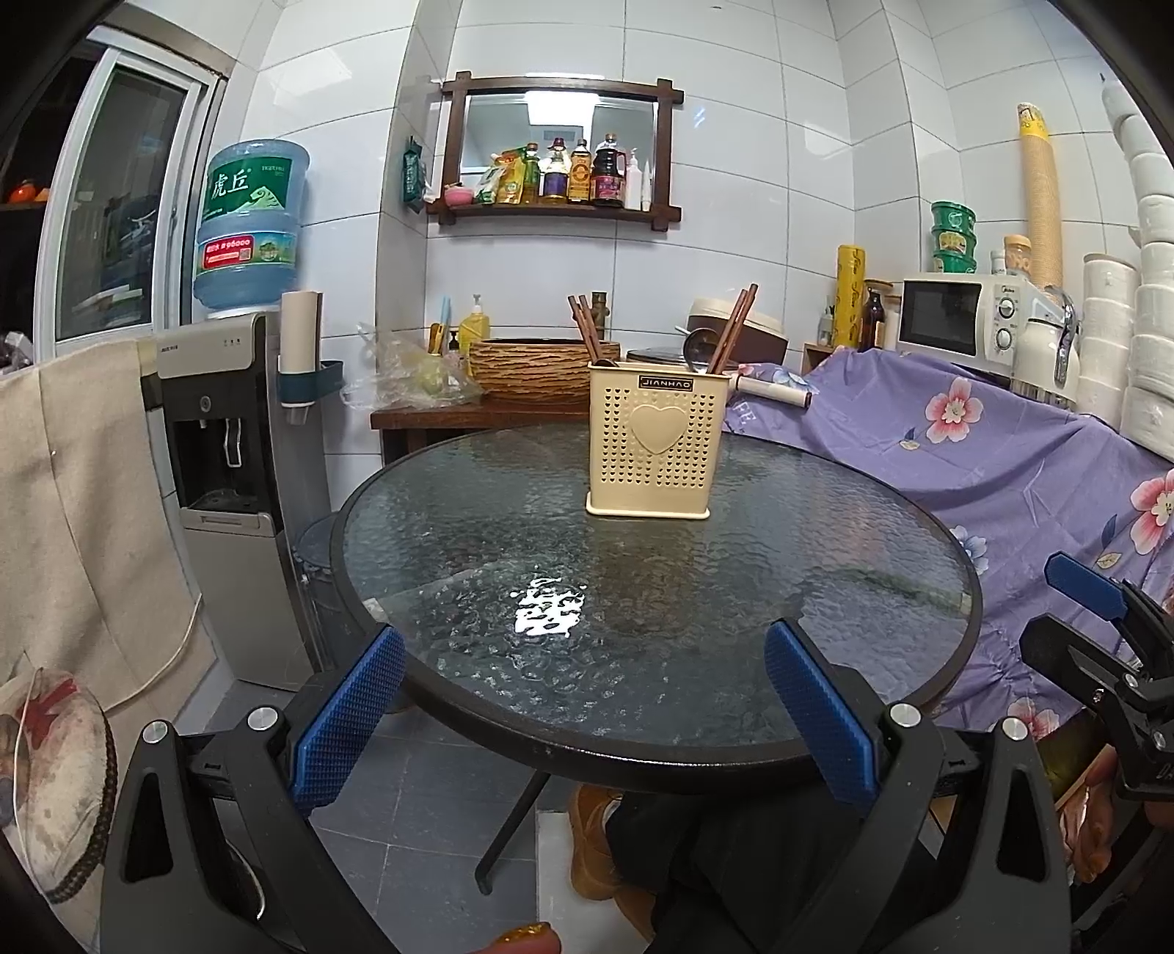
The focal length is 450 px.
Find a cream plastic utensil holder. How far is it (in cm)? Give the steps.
Location: (654, 415)
Opposite edges: (653, 515), (660, 364)
Apparent span = √((660 − 653)² + (515 − 364)²) = 151 px
Actual span ≈ 15.9 cm
Depth = focal length × actual span / apparent span = 450 × 15.9 / 151 = 47.4 cm
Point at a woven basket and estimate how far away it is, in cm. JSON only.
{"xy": [523, 369], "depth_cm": 96.9}
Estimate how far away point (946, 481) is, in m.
0.668
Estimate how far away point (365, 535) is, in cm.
41.2
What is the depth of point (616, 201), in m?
1.103
